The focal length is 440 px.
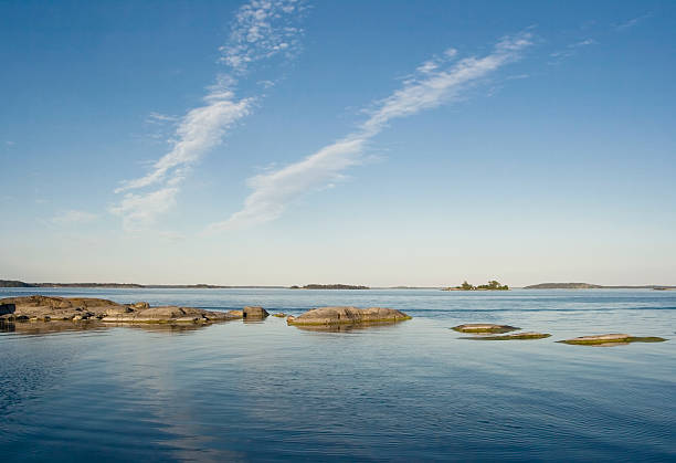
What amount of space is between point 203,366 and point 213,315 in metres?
33.6

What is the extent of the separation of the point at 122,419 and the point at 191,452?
439 centimetres

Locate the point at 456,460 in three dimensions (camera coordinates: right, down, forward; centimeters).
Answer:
(305, 587, 1133)

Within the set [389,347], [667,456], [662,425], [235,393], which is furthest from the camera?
[389,347]

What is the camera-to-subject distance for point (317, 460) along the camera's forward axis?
11.3 m

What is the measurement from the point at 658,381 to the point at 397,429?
14.7 meters

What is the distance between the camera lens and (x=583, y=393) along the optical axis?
18.2 metres

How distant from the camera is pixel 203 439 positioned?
41.9 ft

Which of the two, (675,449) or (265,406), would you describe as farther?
(265,406)

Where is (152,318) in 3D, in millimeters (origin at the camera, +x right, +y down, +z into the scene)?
(-21886, 10322, 52156)

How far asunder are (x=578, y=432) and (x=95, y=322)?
53109mm

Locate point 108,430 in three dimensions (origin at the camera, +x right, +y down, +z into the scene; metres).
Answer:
(-7.05, 6.12, 13.56)

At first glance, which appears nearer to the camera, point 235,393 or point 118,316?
point 235,393

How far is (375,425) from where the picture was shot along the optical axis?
14039mm

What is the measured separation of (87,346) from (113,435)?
70.5 feet

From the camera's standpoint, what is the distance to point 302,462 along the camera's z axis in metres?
11.1

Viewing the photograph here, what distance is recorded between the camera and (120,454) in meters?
11.6

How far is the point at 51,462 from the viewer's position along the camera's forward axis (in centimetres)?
1120

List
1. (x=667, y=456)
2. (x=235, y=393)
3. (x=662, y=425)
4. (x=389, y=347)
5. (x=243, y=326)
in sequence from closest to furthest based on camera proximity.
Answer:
(x=667, y=456)
(x=662, y=425)
(x=235, y=393)
(x=389, y=347)
(x=243, y=326)

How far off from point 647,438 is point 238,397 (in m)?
13.9

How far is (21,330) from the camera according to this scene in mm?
41344

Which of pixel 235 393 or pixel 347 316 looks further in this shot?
pixel 347 316

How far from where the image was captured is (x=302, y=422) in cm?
1434
